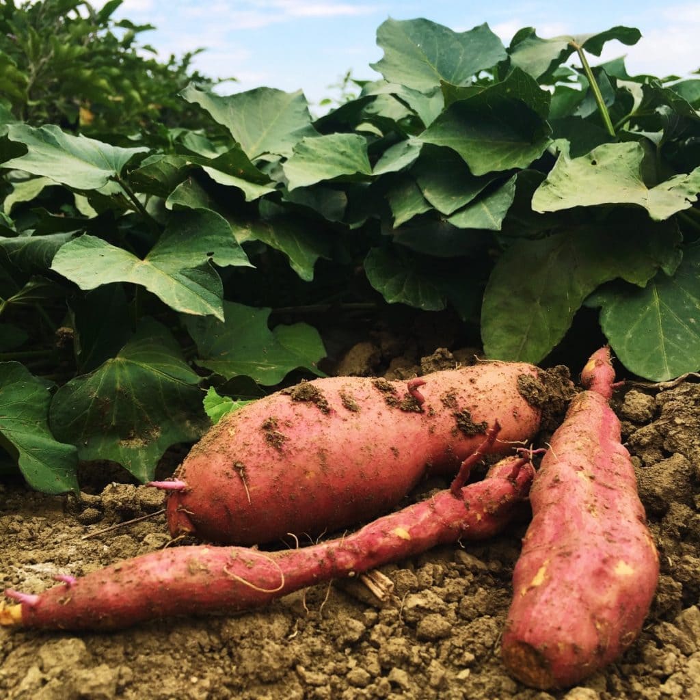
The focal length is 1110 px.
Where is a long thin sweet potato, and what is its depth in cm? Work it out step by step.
Pixel: (344, 448)
Opposite edges: (167, 504), (543, 387)
Size in pixels = √((543 − 167)² + (504 − 387)²) = 394 px
True size ≈ 20.4 cm
Depth = focal length × true size ÷ size in pixels = 1110 × 20.4 ÷ 394 = 57.5 cm
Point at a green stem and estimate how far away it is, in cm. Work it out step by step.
Pixel: (595, 89)
Opposite edges: (575, 41), (614, 136)
Size in pixels = √((614 − 575)² + (136 − 41)²) = 103 px
True size ≈ 7.1 cm
Depth = focal length × true size ÷ size in pixels = 1110 × 7.1 ÷ 103 = 76.5 cm
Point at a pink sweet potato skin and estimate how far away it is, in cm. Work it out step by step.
Pixel: (268, 571)
Opposite edges: (0, 621), (525, 495)
Size in pixels = √((525 − 0)² + (621 − 495)²) = 540 px
True size ≈ 25.2 cm
Depth = focal length × true size ÷ size in pixels = 1110 × 25.2 ÷ 540 = 51.8 cm
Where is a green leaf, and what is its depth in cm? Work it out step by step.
Pixel: (564, 281)
Opposite edges: (482, 329), (672, 223)
Size in pixels = √((672 − 482)² + (329 − 223)²) = 218 px
True size ≈ 14.0 cm
Depth = focal length × true size ÷ size in pixels = 1110 × 14.0 ÷ 218 = 71.3 cm
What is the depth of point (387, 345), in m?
0.774
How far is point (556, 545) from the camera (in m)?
0.516
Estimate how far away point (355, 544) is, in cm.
53.9
